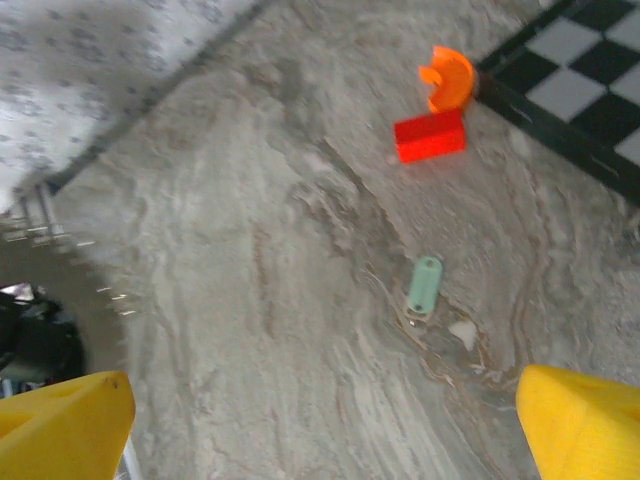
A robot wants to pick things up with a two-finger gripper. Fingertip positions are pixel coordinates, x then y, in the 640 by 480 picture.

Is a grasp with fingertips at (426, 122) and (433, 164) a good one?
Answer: Yes

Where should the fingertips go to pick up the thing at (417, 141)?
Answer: [[389, 148], [472, 145]]

